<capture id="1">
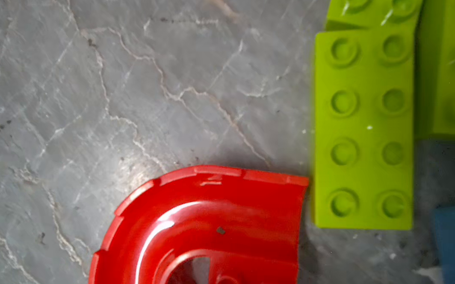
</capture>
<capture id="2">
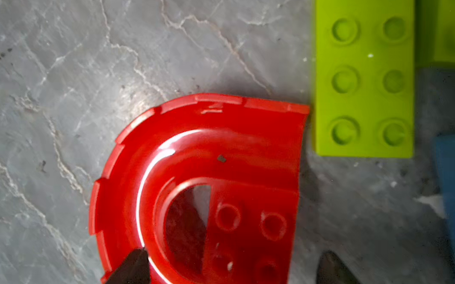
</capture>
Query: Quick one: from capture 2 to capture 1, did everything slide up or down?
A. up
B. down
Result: B
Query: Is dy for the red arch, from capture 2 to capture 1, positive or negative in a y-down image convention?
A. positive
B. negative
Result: A
